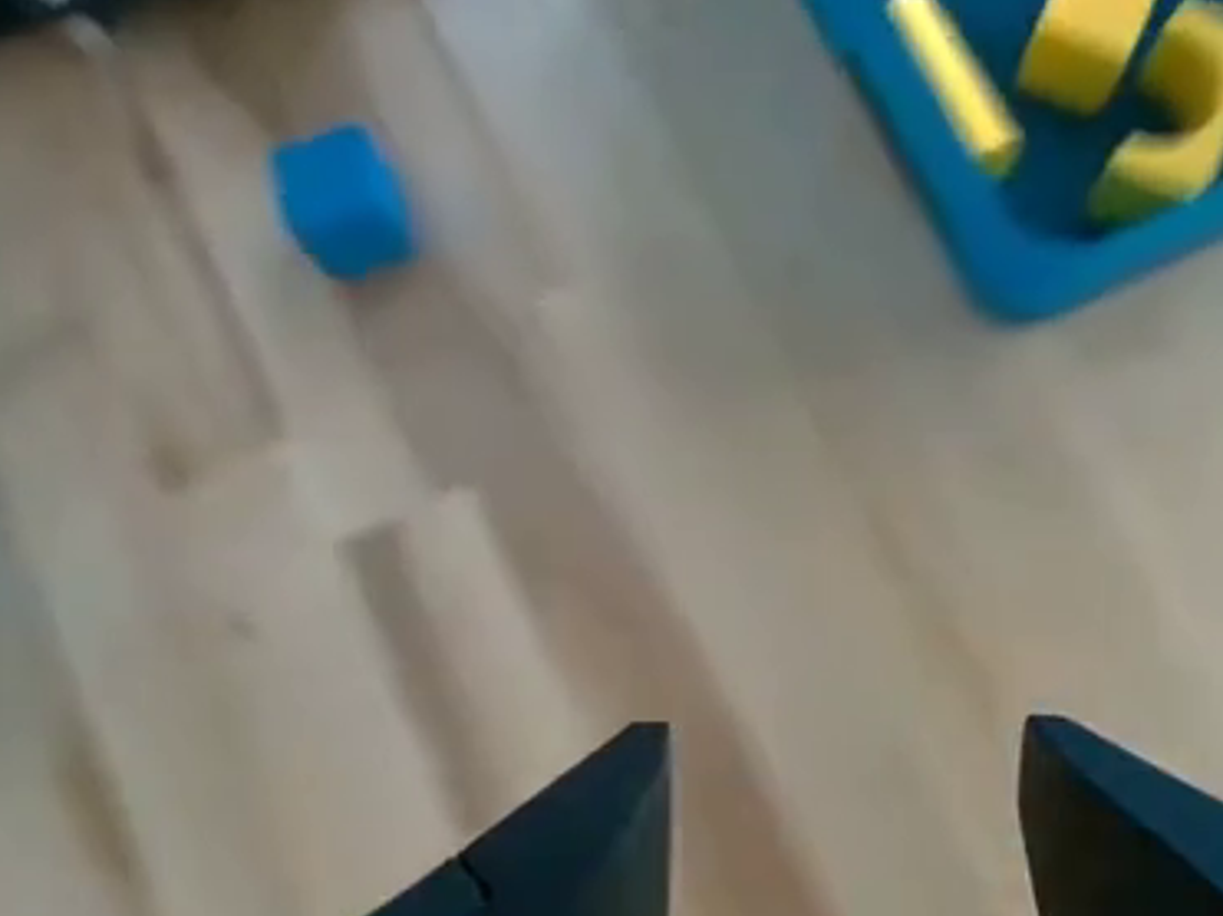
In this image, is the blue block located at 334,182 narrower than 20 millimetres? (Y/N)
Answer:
N.
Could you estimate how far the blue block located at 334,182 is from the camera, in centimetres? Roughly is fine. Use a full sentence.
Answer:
In camera coordinates, the blue block located at 334,182 has a depth of 32 centimetres.
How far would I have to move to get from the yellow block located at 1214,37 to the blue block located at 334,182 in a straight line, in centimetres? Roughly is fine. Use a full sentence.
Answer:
The vector from the yellow block located at 1214,37 to the blue block located at 334,182 has a length of 27 centimetres.
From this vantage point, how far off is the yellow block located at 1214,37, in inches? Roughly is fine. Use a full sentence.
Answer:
The estimated depth of the yellow block located at 1214,37 from the camera is 13 inches.
